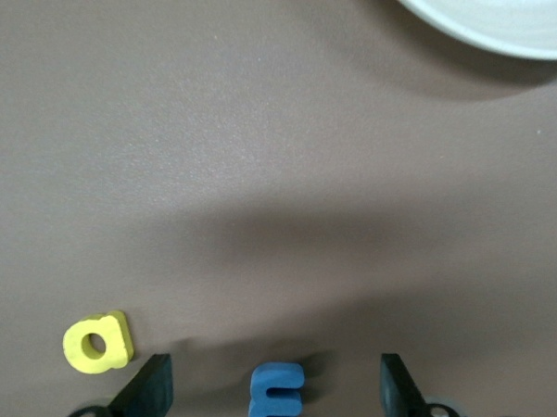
Query: Based on this wrist cam shot, is the yellow letter seen at (109, 326) left of where the TCP is now?
Result: yes
Query: Using the camera on the wrist, should the hand be nudged up or down to point right at the yellow letter seen at (109, 326)?
Result: up
